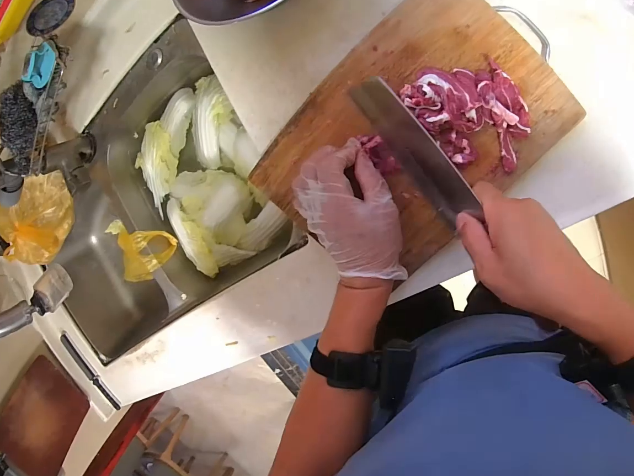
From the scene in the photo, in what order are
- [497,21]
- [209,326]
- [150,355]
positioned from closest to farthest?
1. [497,21]
2. [209,326]
3. [150,355]

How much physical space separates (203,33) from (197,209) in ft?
0.907

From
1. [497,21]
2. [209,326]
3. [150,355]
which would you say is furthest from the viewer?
[150,355]

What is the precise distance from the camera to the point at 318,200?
31.0 centimetres

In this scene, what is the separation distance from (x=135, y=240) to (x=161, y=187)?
0.100 meters

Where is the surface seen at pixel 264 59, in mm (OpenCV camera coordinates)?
(-70, -206, 354)

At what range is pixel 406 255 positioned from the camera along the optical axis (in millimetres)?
372

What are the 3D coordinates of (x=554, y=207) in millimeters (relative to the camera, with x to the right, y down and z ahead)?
(260, -42, 312)

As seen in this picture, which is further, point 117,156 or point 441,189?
point 117,156

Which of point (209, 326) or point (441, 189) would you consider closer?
point (441, 189)

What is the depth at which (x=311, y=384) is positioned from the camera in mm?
317

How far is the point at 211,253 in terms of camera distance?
553mm

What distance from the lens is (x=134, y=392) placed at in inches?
26.92

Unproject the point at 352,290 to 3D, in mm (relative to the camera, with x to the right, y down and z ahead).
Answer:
(34, 50, 325)

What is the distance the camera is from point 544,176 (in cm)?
30.5

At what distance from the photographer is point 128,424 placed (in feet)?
2.441

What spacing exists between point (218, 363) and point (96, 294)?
0.451 metres

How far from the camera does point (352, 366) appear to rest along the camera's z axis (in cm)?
30.7

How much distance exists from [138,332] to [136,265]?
25.2 centimetres

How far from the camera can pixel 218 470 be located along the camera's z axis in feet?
7.033

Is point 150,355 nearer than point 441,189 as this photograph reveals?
No

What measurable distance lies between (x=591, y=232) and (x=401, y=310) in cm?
98.2

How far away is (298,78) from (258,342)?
0.363m
